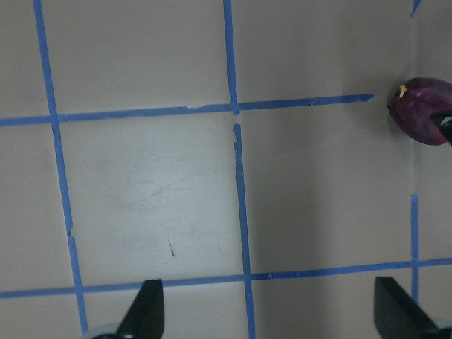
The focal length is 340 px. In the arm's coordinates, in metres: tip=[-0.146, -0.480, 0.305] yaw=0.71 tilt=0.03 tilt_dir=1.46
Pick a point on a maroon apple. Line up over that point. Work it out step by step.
Maroon apple: at (421, 97)
Going straight down, the gripper lands at: (246, 182)
Error right in the image: about 0.209 m
Error up in the image: about 0.107 m
Image right, in the arm's axes = (cos(yaw), sin(yaw)) = (cos(0.71), sin(0.71)) = (0.758, 0.652)
Image up, in the arm's axes = (-sin(yaw), cos(yaw)) = (-0.652, 0.758)
Move = error right * image right + error up * image up = 0.209 * (0.758, 0.652) + 0.107 * (-0.652, 0.758) = (0.089, 0.217) m
New position = tip + move = (-0.146, -0.480) + (0.089, 0.217) = (-0.057, -0.263) m
Length of the move = sqrt(0.089^2 + 0.217^2) = 0.235 m
Lined up before the move (within 0.02 m)? 0.235 >= 0.02, so no
